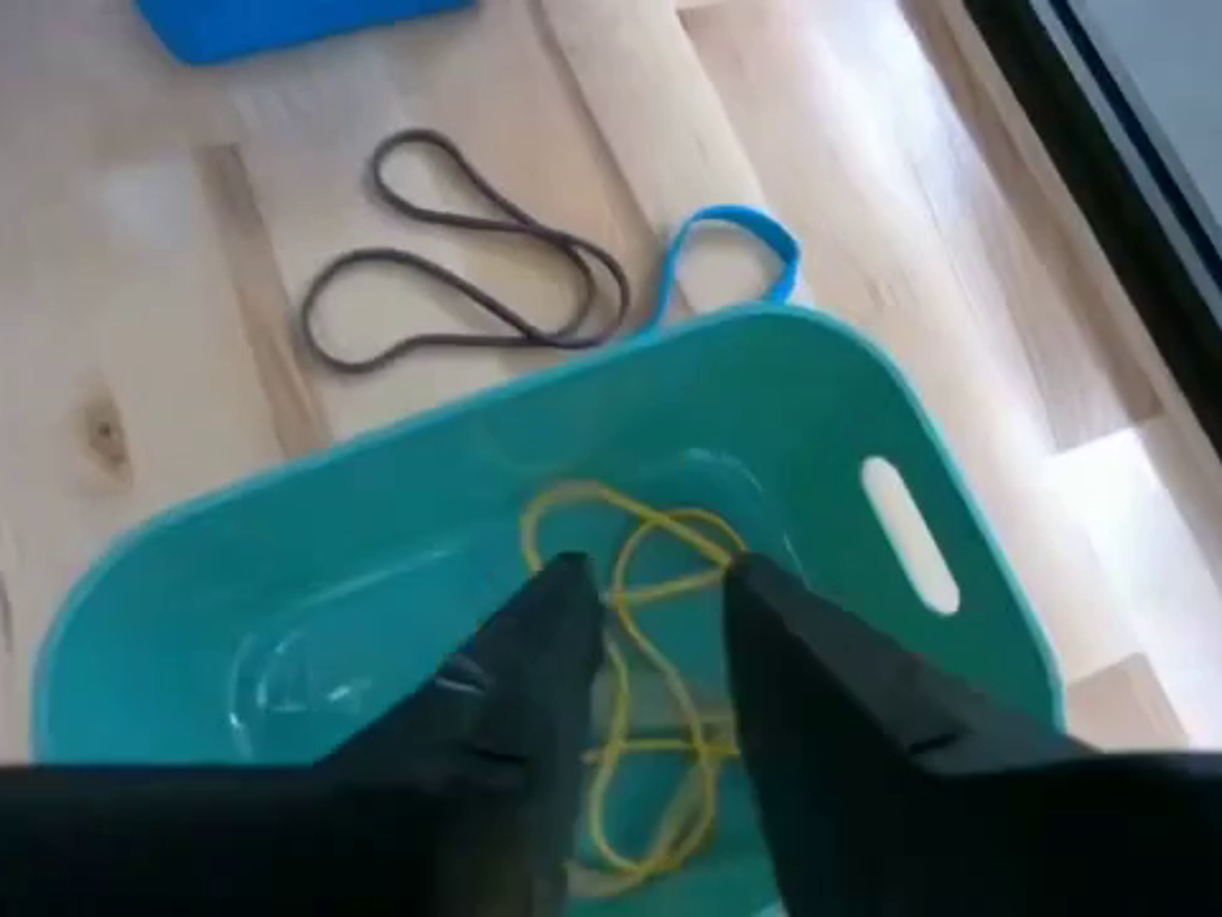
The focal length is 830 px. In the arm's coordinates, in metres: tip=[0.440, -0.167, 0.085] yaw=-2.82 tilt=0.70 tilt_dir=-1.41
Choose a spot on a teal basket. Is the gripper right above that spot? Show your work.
Teal basket: at (268, 615)
Going straight down, the gripper lands at: (589, 658)
Gap right in the image ≈ -0.071 m
Gap up in the image ≈ 0.007 m
Image right, in the arm's axes = (cos(yaw), sin(yaw)) = (cos(-2.82), sin(-2.82)) = (-0.949, -0.316)
Image up, in the arm's axes = (-sin(yaw), cos(yaw)) = (0.316, -0.949)
Move = gap right × image right + gap up × image up = -0.071 × (-0.949, -0.316) + 0.007 × (0.316, -0.949) = (0.070, 0.016) m
Target = tip + move = (0.440, -0.167) + (0.070, 0.016) = (0.510, -0.151) m
Distance to move = √(0.070² + 0.016²) = 0.072 m
Lined up (within 0.02 m)? 0.072 ≥ 0.02, so no
